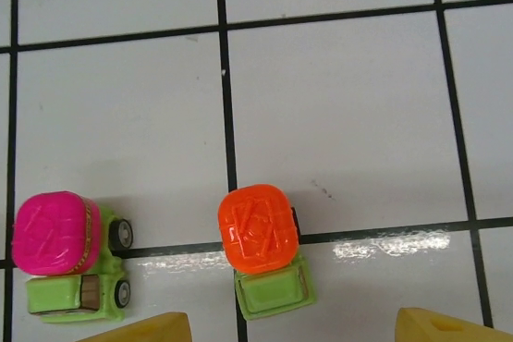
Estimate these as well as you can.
If a crop box centered on the pink-topped vehicle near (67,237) were slid until it was centered on the orange-topped car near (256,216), would it slide right or left?
=> right
If the column index for the orange-topped car were accidentally copied from the pink-topped vehicle, would it be too large or too small, with columns numbered left to right?
=> too small
